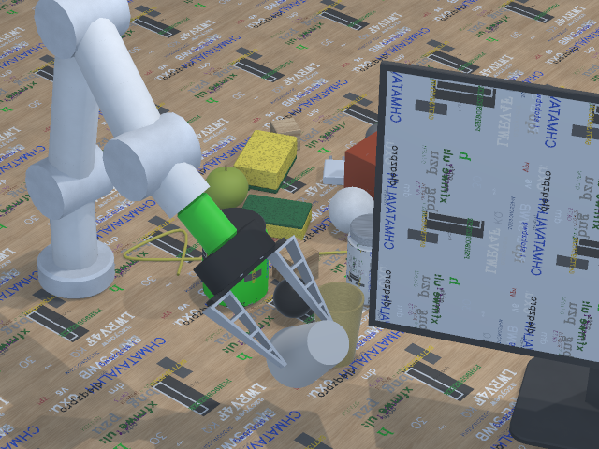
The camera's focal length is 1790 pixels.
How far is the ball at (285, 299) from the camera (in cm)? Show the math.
True size: about 5.0 cm
Endpoints: (275, 287), (300, 316)
Size in pixels = sqrt((300 - 275)^2 + (316 - 287)^2) = 38 px
Depth = focal length * true size / size in pixels = 1790 * 5.0 / 38 = 235.5 cm
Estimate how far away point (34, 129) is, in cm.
275.1
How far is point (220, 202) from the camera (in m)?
2.55
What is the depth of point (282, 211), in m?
2.53
